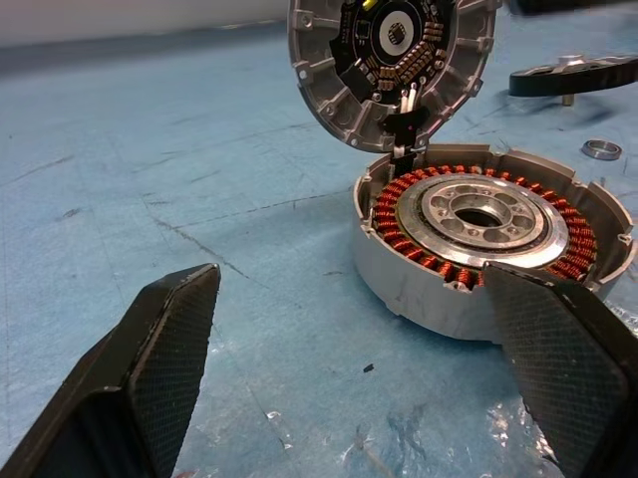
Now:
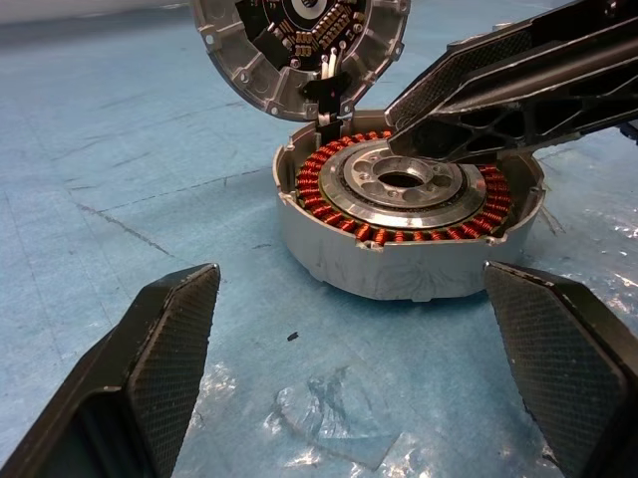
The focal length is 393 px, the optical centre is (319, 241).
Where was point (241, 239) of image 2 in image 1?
[313, 264]
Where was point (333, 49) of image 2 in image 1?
[413, 84]
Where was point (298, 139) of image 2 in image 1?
[374, 170]
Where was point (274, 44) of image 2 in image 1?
[359, 78]
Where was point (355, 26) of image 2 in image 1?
[436, 62]
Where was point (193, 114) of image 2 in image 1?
[260, 134]
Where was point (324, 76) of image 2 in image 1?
[403, 110]
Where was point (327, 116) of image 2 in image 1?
[402, 148]
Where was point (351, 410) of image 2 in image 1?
[431, 451]
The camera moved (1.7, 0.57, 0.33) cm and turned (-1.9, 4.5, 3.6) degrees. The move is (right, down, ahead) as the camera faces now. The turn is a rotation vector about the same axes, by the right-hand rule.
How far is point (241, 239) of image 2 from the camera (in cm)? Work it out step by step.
Match in image 1: (313, 264)
Lens distortion: small
Without the rotation = (313, 264) rotated by (1.9, -4.5, -3.6) degrees = (283, 252)
Parallax in x = 283 - 241 = 42 px
Pixels from centre = 283 - 319 = -36 px
Depth = (focal length × move right - pixels from centre × move ahead) / parallax = (393 × 1.7 - (-36) × 0.33) / 42 = (668.1 - (-11.88)) / 42 = 679.98 / 42 = 16.2 cm
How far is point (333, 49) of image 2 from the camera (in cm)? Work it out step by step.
Match in image 1: (413, 84)
Lens distortion: small
Without the rotation = (413, 84) rotated by (1.9, -4.5, -3.6) degrees = (372, 66)
Parallax in x = 372 - 333 = 39 px
Pixels from centre = 372 - 319 = 53 px
Depth = (focal length × move right - pixels from centre × move ahead) / parallax = (393 × 1.7 - 53 × 0.33) / 39 = (668.1 - 17.49) / 39 = 650.61 / 39 = 16.7 cm
